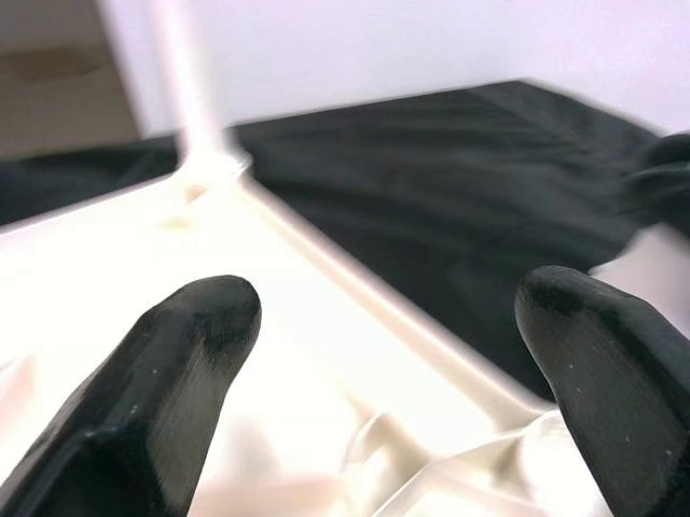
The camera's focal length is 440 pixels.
Of the surface at (409, 479) and the surface at (222, 353), which lies nearer to the camera?
surface at (222, 353)
Of the surface at (183, 487) and the surface at (371, 71), which lies nearer to the camera?
surface at (183, 487)
Of the surface at (163, 311) and the surface at (424, 467), which lies nearer to the camera?
surface at (163, 311)
Guess how far the surface at (308, 277) is from the lens. Answer in mm. Digits only.
281
Between the surface at (409, 479) and the surface at (183, 487), what's the distance, in mm? Digits only.
140
